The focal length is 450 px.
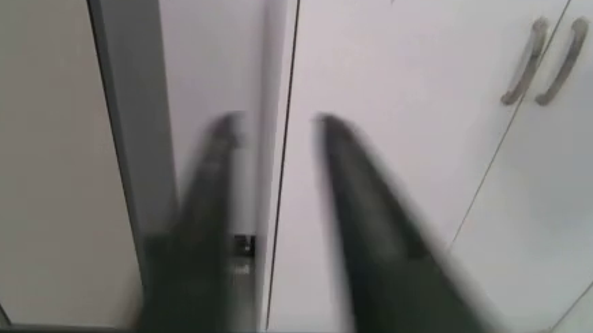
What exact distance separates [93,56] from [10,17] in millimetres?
89

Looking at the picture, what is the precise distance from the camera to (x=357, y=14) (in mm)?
461

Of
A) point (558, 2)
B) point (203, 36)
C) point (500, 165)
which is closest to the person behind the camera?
point (558, 2)

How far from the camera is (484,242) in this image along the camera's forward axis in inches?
29.28

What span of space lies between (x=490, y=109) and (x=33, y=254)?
2.238 ft

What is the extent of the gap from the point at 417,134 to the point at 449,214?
0.174 m

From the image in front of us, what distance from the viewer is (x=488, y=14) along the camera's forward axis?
1.568ft

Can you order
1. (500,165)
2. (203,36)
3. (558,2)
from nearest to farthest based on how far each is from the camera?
(558,2)
(500,165)
(203,36)

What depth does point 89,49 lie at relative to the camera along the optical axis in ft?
1.486

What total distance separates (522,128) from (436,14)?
0.685ft

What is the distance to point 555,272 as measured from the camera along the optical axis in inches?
32.30

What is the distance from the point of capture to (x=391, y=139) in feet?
1.897

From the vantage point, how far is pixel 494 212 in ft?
2.275

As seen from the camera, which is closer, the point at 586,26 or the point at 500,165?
the point at 586,26

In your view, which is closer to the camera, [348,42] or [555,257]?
[348,42]

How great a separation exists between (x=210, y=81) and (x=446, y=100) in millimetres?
481

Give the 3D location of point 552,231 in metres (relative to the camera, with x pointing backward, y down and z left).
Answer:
(-0.738, 0.098, -0.391)

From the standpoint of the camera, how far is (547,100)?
1.791ft

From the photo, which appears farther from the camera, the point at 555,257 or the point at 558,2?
the point at 555,257

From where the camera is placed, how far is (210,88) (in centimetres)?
87.8

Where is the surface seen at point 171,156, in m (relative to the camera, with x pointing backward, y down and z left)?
(-0.916, -0.021, 0.265)

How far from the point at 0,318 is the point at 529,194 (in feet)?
2.901

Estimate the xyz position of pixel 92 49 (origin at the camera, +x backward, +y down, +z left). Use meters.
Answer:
(-0.453, -0.126, 0.221)
